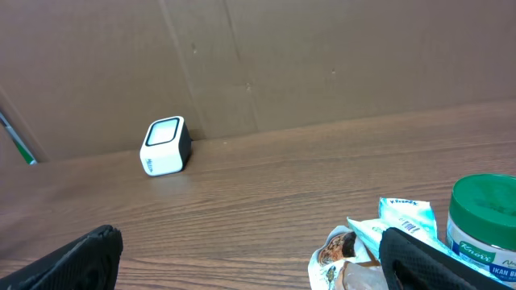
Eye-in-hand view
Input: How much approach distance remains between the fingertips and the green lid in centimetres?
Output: 9.8
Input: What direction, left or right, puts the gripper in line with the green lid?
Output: right
